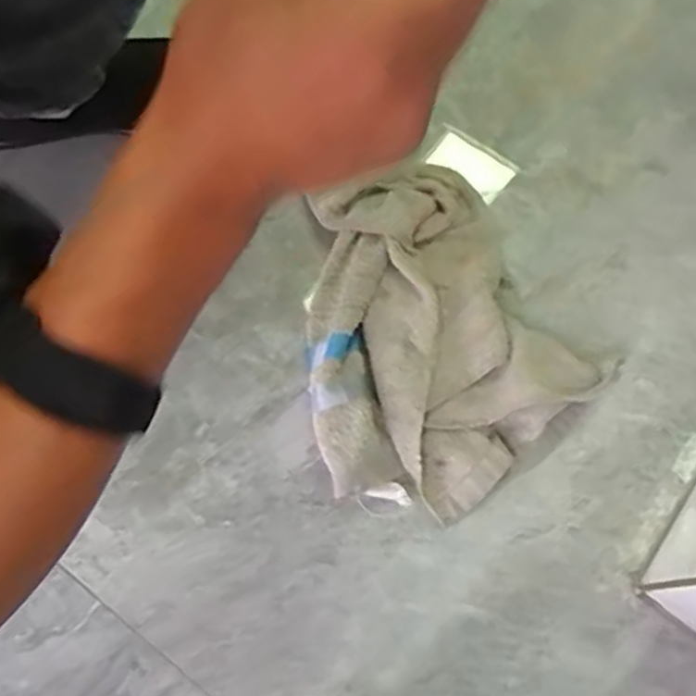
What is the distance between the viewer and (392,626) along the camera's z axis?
502 millimetres

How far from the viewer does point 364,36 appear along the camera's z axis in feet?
0.705

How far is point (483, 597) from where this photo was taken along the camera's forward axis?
0.512 meters

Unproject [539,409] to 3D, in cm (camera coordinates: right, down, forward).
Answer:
(14.2, 4.6, 54.2)

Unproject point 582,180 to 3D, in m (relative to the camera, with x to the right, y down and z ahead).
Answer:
(0.203, -0.146, 0.631)

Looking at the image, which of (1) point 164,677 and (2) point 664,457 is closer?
(1) point 164,677

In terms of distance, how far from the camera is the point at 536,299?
0.591 metres

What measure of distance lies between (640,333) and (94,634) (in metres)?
0.465

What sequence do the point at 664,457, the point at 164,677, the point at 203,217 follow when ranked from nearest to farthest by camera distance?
1. the point at 203,217
2. the point at 164,677
3. the point at 664,457

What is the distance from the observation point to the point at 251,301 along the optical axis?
59.1 centimetres

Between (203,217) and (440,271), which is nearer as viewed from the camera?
(203,217)

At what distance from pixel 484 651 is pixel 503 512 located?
0.096 meters

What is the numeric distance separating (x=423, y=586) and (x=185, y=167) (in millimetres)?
370

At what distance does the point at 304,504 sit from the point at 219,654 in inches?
4.55

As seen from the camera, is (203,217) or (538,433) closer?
(203,217)

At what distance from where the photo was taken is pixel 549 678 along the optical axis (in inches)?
19.49

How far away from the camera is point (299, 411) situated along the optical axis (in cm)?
55.7

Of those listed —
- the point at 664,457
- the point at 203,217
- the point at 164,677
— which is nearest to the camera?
the point at 203,217

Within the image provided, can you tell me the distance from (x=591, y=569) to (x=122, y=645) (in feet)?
1.087

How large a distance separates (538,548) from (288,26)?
419mm

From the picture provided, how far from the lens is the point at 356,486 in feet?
1.717

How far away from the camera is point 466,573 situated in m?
0.517

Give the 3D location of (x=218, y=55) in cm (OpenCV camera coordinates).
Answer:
(-4.1, -9.3, 23.0)
